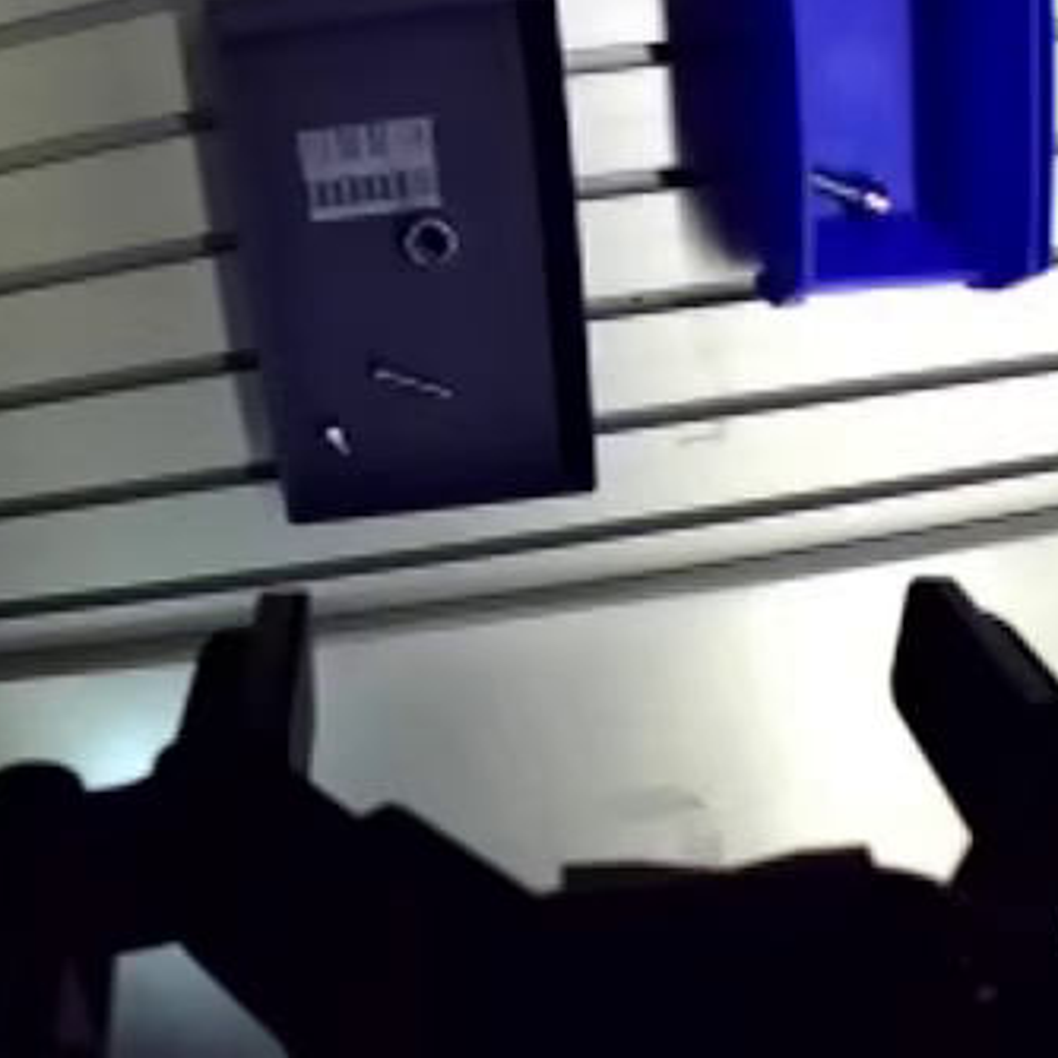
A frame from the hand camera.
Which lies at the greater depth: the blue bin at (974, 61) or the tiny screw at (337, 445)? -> the tiny screw
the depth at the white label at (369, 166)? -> ~45 centimeters
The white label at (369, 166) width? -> ~4 centimeters
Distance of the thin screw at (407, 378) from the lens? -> ~49 centimeters
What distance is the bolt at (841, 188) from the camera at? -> ~45 centimeters
